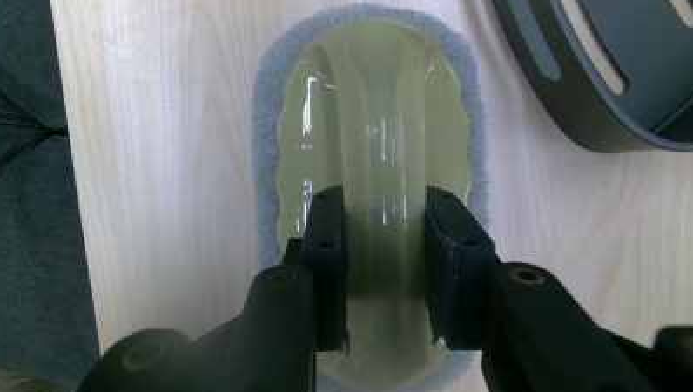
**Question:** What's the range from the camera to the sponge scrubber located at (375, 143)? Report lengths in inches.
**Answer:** 3.6

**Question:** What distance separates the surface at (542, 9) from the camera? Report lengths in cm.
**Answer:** 13.4

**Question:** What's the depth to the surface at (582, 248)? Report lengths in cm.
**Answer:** 17.8

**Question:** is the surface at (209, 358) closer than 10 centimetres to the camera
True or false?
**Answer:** True.

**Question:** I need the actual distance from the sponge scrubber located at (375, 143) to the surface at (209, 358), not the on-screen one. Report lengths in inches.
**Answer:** 2.2

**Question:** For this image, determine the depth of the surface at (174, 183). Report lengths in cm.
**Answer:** 18.2

